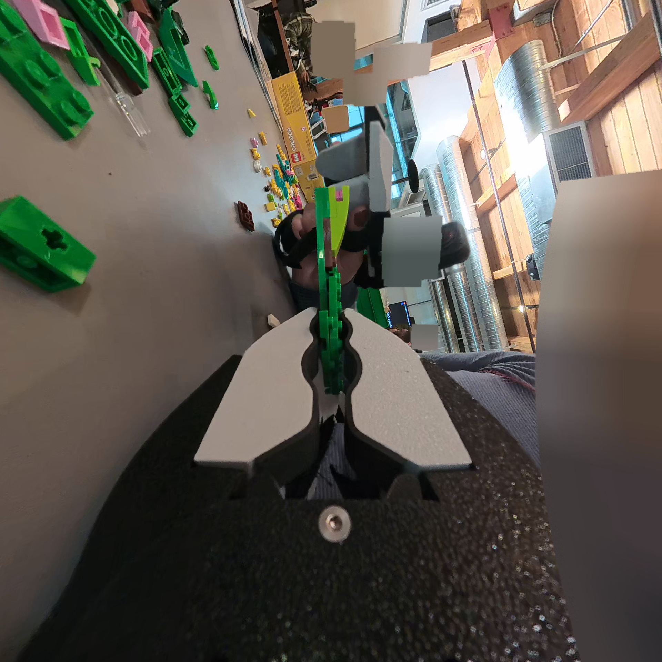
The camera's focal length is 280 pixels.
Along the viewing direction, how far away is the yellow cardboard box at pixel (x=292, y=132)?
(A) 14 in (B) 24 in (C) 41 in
B
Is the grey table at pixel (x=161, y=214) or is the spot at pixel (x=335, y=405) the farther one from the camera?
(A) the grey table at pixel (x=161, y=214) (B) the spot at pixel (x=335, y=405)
B
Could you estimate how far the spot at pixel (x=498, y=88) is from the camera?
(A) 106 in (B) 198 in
A
